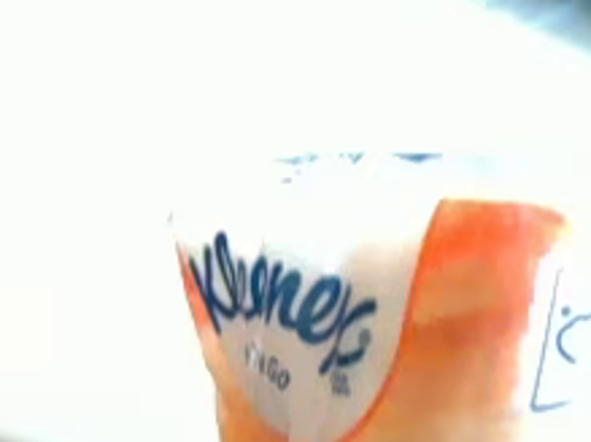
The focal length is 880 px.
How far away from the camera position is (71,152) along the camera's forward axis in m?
0.450

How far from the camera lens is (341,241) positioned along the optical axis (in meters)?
0.073

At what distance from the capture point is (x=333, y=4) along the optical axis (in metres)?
0.402

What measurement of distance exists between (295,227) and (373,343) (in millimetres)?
13

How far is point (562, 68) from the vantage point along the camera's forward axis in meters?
0.392

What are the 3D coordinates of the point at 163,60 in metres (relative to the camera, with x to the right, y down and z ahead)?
(-0.060, -0.075, 0.424)

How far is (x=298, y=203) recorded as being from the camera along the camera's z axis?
7.8cm

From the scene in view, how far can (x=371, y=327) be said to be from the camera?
7.0 centimetres

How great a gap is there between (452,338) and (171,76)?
0.372 m

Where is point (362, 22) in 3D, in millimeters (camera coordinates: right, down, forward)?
(32, -90, 402)

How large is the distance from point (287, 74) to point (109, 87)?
8.7 centimetres

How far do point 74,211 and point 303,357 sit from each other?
0.400 metres

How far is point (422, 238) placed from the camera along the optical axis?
0.226ft

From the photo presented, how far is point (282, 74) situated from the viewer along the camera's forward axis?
0.413 meters

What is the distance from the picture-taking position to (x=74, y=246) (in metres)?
0.465

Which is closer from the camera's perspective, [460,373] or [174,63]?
[460,373]

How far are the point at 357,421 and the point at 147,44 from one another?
1.226ft

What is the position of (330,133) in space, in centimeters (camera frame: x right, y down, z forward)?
(1.8, -4.1, 41.6)
